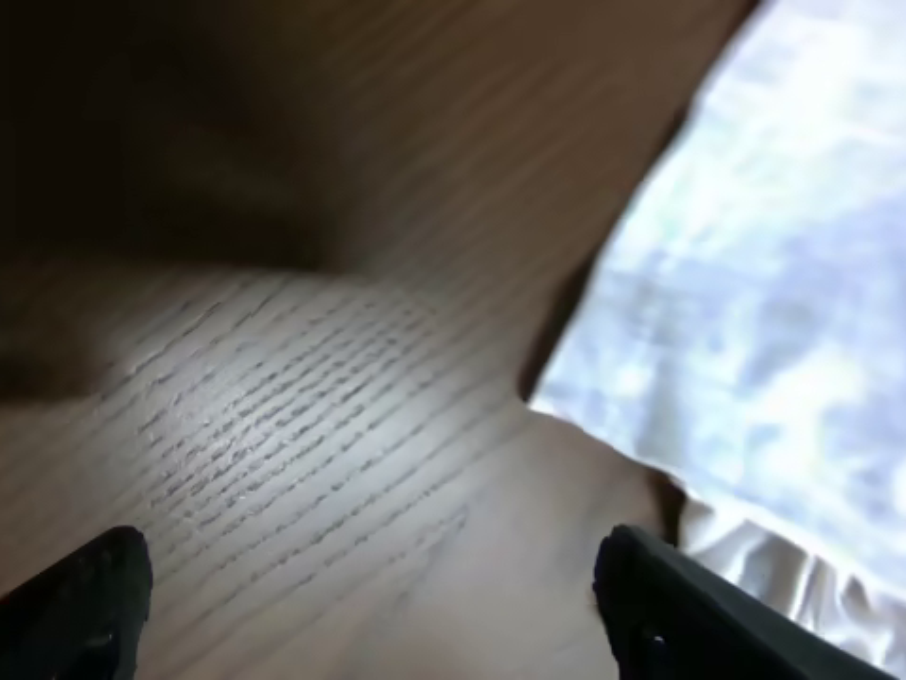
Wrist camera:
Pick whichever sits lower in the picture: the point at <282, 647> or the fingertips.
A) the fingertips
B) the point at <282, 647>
B

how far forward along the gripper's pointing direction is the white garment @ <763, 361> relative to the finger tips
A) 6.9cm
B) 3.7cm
A

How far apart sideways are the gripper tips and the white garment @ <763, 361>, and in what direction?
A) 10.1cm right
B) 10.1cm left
A

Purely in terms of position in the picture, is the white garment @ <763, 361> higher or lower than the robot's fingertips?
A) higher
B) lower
A

